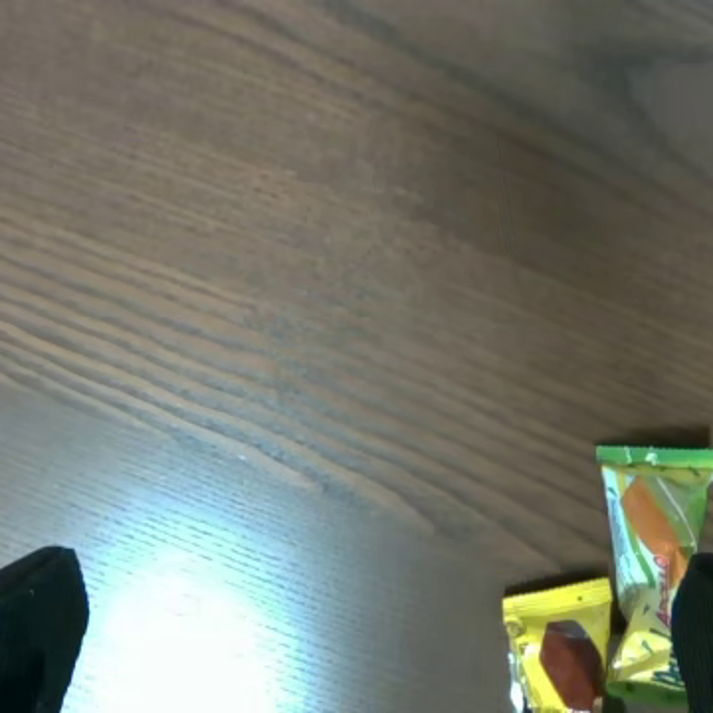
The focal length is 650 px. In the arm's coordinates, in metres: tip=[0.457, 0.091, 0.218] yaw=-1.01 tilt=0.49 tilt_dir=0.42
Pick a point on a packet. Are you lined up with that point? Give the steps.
Packet: pixel (557, 620)
Where the gripper would land: (339, 438)
Offset right in the picture ≈ 0.107 m
Offset up in the picture ≈ -0.087 m
Picture right, in the arm's axes = (cos(yaw), sin(yaw)) = (cos(-1.01), sin(-1.01)) = (0.532, -0.847)
Picture up, in the arm's axes = (-sin(yaw), cos(yaw)) = (0.847, 0.532)
Move = offset right × picture right + offset up × picture up = 0.107 × (0.532, -0.847) + (-0.087) × (0.847, 0.532) = (-0.017, -0.137) m
New position = tip + move = (0.457, 0.091) + (-0.017, -0.137) = (0.440, -0.046) m
Distance to move = √((-0.017)² + (-0.137)²) = 0.138 m
Lined up (within 0.02 m)? 0.138 ≥ 0.02, so no
